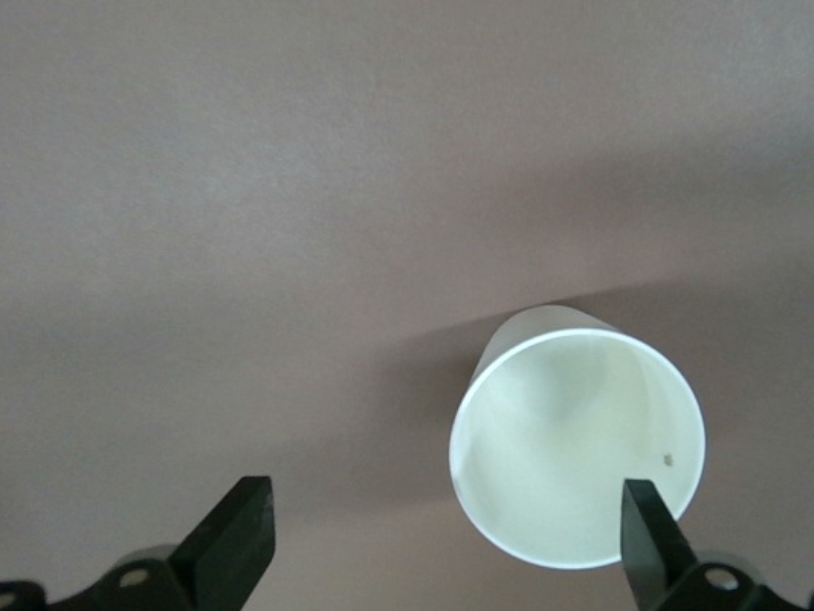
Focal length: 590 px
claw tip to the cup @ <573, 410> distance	107 mm
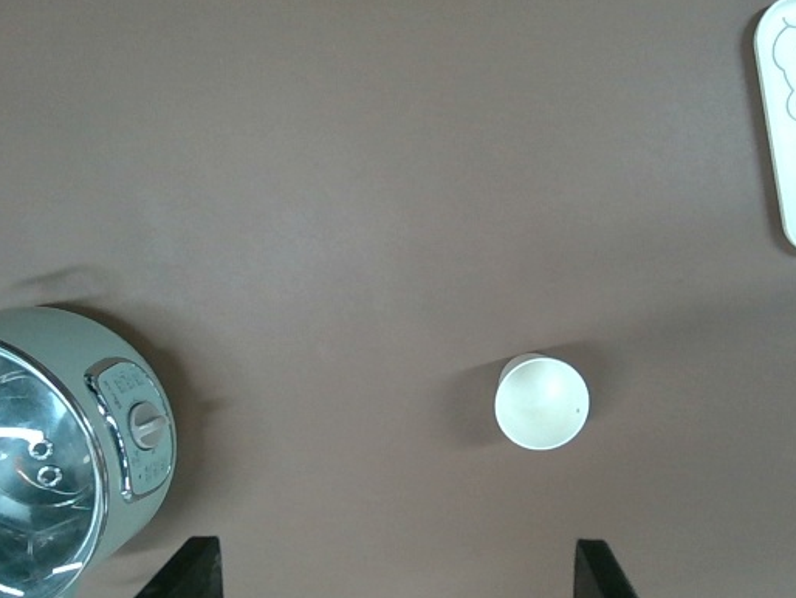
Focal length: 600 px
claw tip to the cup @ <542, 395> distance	355 mm
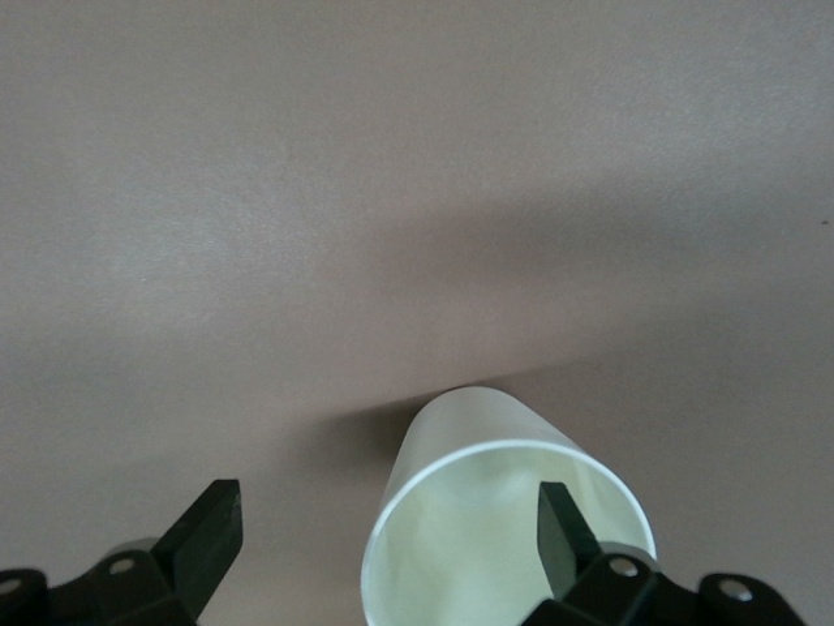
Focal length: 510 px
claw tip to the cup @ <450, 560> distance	38 mm
